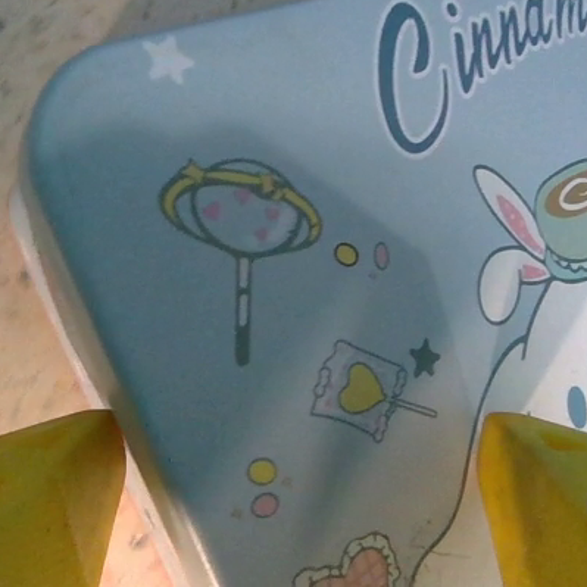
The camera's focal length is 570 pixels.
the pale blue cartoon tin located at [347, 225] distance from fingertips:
1.5 in.
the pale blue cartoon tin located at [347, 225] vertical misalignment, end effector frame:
Up: 1.4 in.
